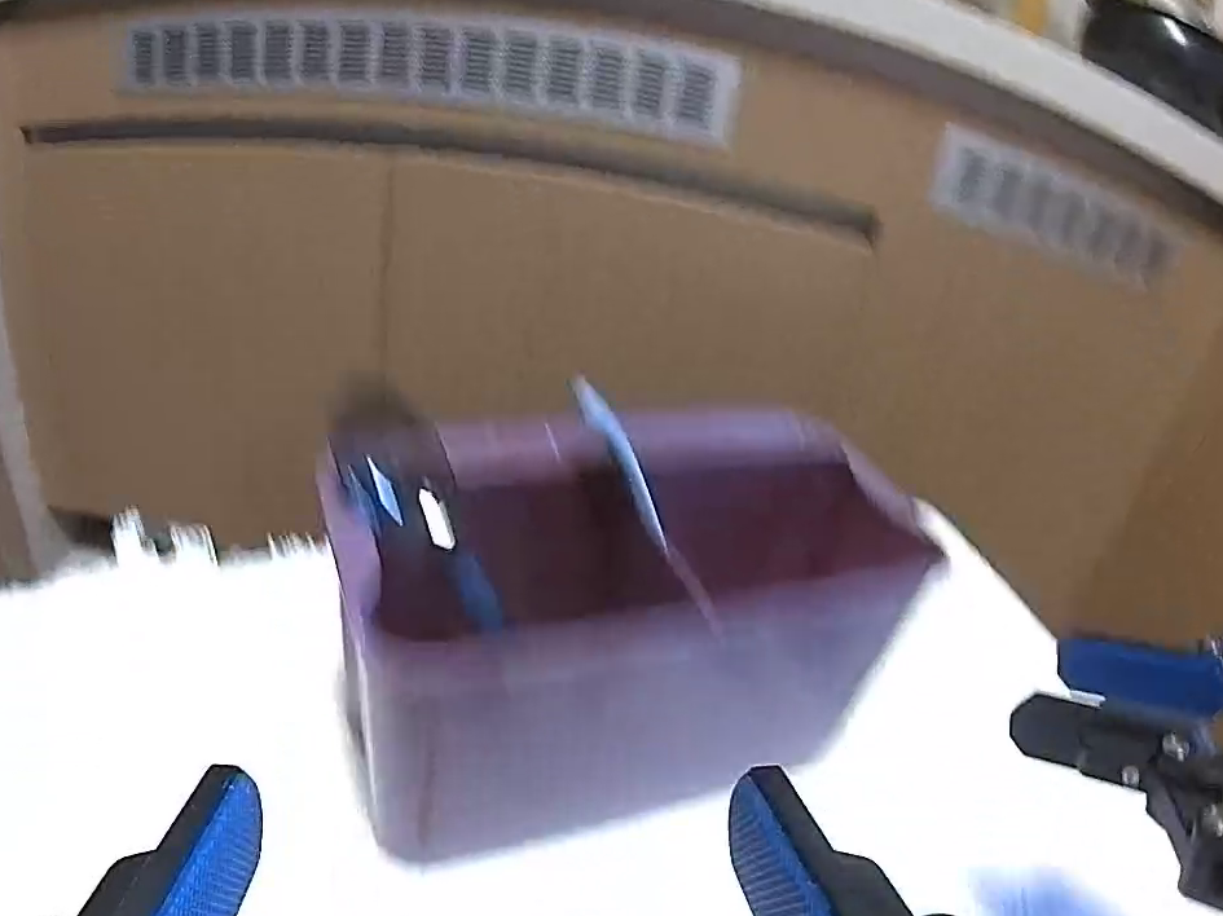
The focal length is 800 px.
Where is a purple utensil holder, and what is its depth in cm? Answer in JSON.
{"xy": [607, 710], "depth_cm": 20.4}
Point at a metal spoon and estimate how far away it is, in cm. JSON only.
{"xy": [400, 490], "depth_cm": 22.1}
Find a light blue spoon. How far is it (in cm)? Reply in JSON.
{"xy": [628, 466], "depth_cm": 24.1}
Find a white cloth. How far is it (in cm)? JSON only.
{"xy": [51, 723], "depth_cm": 26.3}
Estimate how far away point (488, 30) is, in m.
0.57
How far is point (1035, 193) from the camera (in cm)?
54.7
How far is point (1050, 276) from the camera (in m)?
0.59
